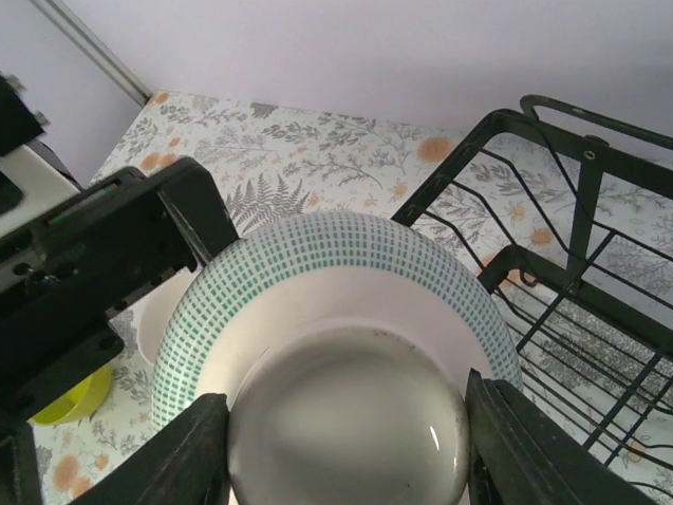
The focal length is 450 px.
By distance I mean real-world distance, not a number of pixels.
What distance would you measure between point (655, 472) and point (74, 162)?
3.134ft

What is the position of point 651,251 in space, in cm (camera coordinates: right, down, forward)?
(28.6, 0.0, 41.0)

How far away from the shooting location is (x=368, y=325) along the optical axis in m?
0.089

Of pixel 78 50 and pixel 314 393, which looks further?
pixel 78 50

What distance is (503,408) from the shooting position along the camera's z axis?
7.8 cm

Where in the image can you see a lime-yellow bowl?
(83,395)

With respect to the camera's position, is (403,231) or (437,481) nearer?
(437,481)

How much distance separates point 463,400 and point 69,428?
0.646 metres

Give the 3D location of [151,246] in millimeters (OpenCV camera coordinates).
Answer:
(-80, -2, 195)

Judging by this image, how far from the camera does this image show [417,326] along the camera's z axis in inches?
4.04

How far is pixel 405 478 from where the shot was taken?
87 millimetres

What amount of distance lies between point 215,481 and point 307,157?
0.576 m

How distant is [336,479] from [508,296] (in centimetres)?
39.2

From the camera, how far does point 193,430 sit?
72mm

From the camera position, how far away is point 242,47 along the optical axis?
2.025 feet

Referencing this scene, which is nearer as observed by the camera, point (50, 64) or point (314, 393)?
point (314, 393)

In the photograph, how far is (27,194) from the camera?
16.7cm

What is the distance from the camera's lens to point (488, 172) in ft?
1.680
